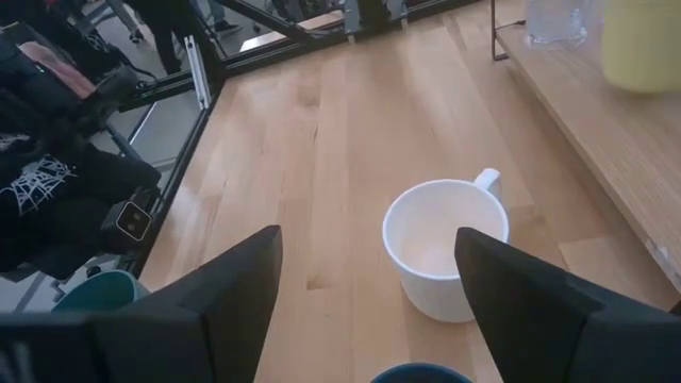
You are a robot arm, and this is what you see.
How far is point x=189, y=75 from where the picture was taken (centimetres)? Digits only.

77.5

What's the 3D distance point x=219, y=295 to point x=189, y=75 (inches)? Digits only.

32.5

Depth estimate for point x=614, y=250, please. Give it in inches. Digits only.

11.0

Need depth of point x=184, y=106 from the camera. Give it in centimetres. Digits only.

74.2

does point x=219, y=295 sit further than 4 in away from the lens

nope

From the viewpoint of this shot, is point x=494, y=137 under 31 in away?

yep

